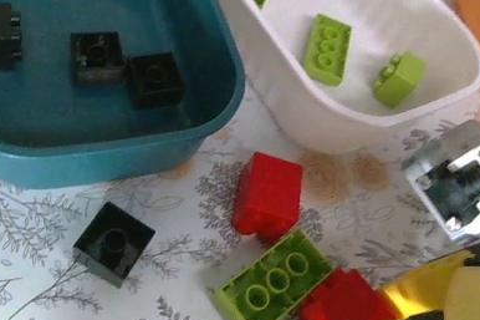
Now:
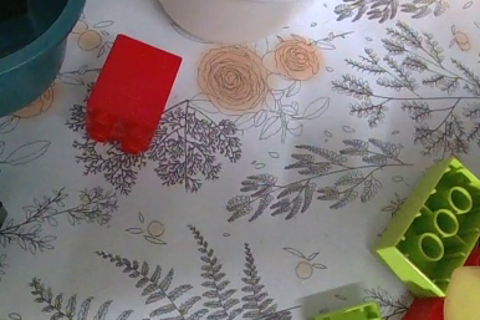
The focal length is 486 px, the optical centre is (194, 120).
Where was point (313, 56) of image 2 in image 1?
[384, 174]
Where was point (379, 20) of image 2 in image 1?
hidden
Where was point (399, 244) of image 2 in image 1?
out of view
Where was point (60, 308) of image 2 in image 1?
out of view
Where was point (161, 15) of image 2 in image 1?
[270, 122]
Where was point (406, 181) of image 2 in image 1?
hidden
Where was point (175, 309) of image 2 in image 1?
out of view
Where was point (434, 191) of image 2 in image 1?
hidden
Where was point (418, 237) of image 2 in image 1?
out of view
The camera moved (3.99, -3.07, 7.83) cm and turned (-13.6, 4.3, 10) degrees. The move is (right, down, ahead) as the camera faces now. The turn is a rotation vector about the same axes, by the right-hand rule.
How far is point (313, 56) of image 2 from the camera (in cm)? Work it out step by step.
Same point in image 1: (384, 174)
Lens distortion: small
Corrected for the turn = (384, 174) rotated by (13.6, -4.3, -10) degrees = (341, 28)
Disparity in x = 341 - 313 = 28 px
Pixels from centre = 341 - 194 = 147 px
Depth = (focal length * move right - pixels from centre * move ahead) / disparity = (486 * 3.99 - 147 * 7.83) / 28 = (1939.14 - 1151.01) / 28 = 788.13 / 28 = 28.1 cm
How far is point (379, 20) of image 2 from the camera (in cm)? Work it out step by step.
Same point in image 1: hidden, so can't triangulate
Depth ~ 30.0 cm
